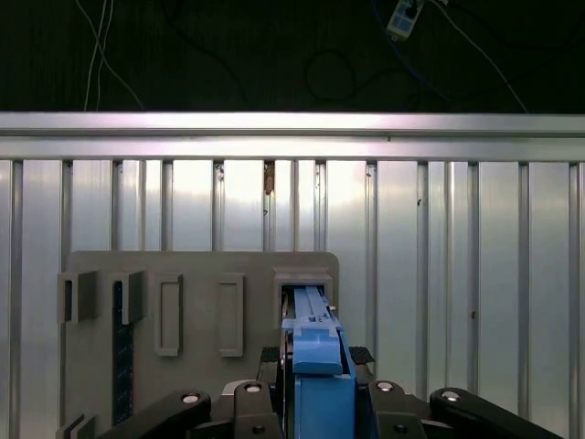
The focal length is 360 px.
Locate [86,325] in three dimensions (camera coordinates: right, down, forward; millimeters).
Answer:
(-156, 78, 276)

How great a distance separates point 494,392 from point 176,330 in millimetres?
249

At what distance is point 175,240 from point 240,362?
10.6cm

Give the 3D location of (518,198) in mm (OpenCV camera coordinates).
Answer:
(180, -20, 284)

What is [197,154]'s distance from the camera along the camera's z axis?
28.5 cm

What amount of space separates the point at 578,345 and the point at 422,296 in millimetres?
127

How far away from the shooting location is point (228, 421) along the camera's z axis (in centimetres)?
10.5

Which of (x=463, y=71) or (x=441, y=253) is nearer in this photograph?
(x=441, y=253)

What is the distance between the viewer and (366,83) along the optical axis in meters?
1.115

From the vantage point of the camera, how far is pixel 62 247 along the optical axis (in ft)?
0.932

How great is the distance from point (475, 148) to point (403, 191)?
6.6cm

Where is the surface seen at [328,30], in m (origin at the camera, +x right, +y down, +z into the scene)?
(0.119, -0.598, 1.118)

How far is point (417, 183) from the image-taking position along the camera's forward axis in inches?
11.20

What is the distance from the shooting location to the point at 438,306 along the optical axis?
28.3 centimetres

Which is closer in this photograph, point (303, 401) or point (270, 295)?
point (303, 401)

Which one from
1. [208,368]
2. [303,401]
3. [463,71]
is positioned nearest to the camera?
[303,401]

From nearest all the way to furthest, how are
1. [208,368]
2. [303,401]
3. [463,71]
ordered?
[303,401]
[208,368]
[463,71]

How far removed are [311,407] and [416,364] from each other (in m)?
0.188

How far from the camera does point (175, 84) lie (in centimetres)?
112.2

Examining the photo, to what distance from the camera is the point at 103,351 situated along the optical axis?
27.5 centimetres

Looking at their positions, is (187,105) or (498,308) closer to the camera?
(498,308)

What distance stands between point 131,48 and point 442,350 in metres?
1.230

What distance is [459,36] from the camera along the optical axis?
111.8 cm
